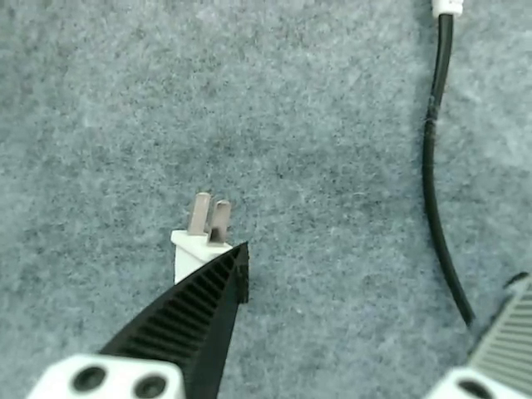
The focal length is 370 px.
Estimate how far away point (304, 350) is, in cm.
13.2
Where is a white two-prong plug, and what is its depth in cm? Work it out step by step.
Location: (200, 243)
Edge pixels: (171, 238), (225, 237)
Span in pixels = sqrt((225 - 171)**2 + (238 - 237)**2) = 54 px
True span ~ 1.8 cm
Depth = focal length * true span / span in pixels = 370 * 1.8 / 54 = 12.3 cm
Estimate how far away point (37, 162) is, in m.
0.14
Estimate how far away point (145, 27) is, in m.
0.14
